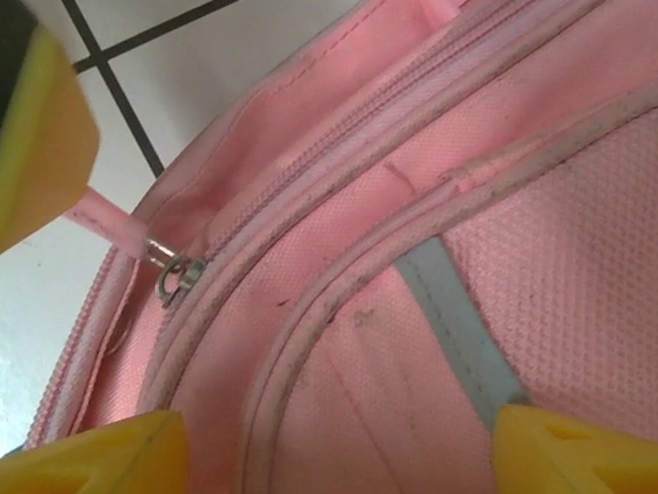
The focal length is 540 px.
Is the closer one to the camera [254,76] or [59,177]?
[59,177]

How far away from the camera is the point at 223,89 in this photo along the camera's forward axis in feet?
0.576

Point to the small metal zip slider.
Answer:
(173,276)

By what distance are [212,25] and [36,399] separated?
13.0 centimetres

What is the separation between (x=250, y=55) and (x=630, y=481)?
0.157 meters

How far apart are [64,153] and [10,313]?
0.327ft

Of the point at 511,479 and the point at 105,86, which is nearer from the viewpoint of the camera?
the point at 511,479

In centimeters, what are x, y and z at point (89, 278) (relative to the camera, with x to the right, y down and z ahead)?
(-7.4, 1.0, 16.5)

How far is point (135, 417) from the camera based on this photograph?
0.087m

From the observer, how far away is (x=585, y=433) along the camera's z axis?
0.078 meters

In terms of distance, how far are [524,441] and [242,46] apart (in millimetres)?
149

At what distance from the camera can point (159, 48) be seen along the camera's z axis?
17.4 cm

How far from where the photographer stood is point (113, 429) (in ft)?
0.270

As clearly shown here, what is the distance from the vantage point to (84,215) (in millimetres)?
107

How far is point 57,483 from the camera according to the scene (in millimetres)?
72

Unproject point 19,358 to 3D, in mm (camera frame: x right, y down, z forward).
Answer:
(-93, 34, 161)

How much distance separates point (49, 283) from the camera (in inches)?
6.45
